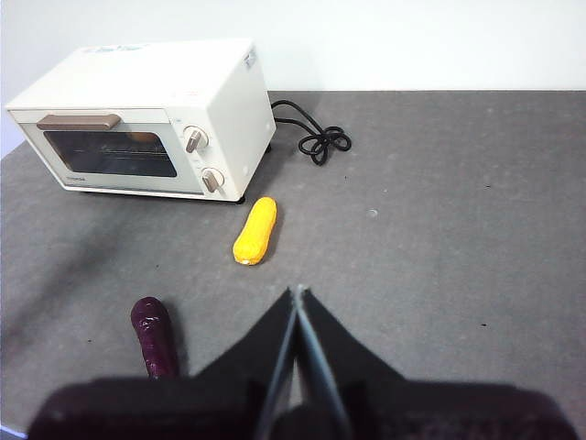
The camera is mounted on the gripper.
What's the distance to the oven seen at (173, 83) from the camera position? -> Maybe 60.5 cm.
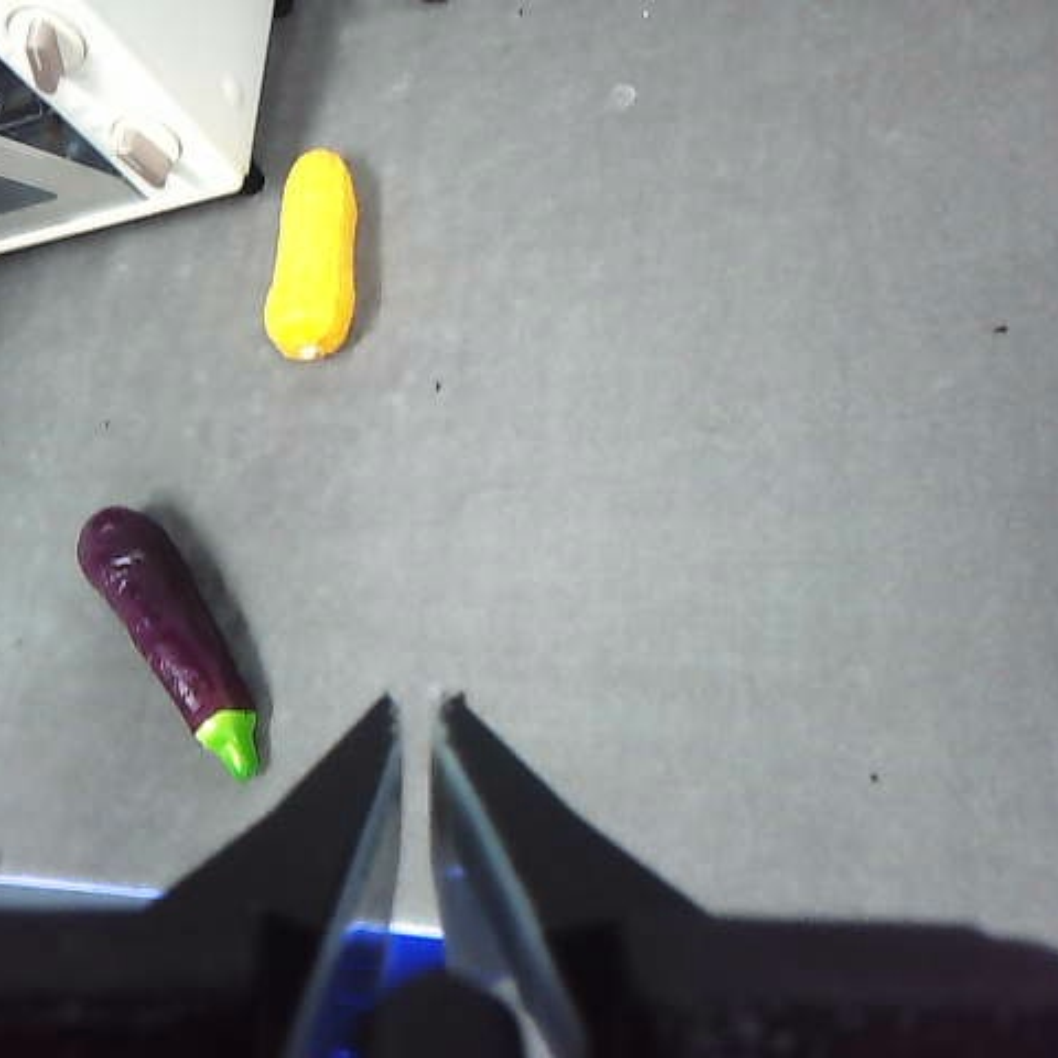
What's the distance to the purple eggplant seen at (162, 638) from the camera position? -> Maybe 48.4 cm.
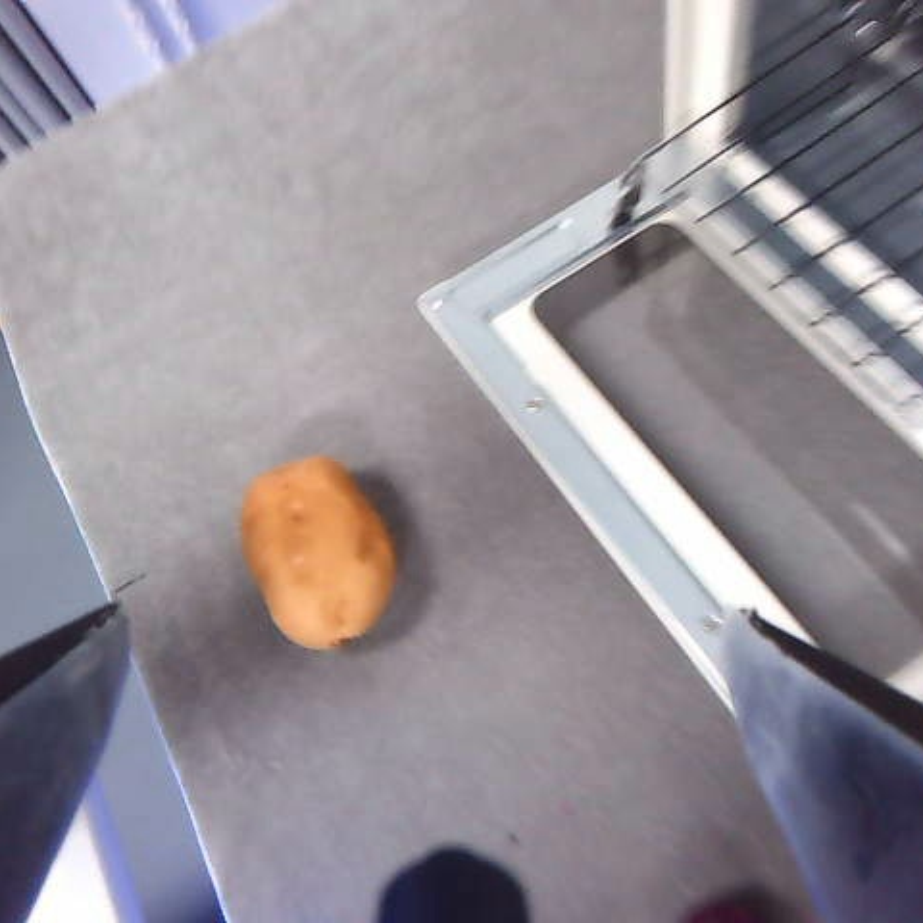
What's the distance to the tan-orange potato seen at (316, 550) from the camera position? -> Maybe 37.5 cm.
